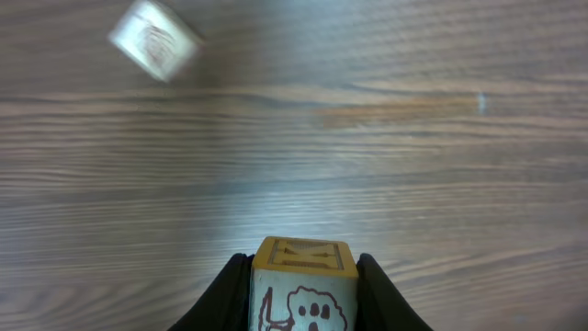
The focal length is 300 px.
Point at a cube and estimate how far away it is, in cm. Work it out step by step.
Pixel: (305, 276)
Opposite edges: (251, 284), (356, 284)
Size in the image = 356 − 251 = 105 px
True size ≈ 2.8 cm
Distance from the camera = focal length × true size ÷ size in the image = 300 × 2.8 ÷ 105 = 8.0 cm
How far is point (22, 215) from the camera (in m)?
0.23
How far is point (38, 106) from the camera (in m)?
0.20
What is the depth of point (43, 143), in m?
0.21
